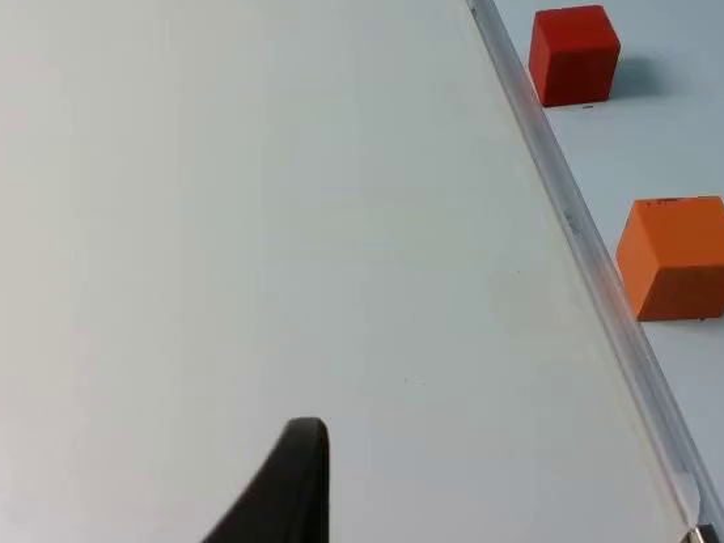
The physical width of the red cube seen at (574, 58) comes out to 6.4 centimeters.
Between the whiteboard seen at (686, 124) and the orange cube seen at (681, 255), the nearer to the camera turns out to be the orange cube.
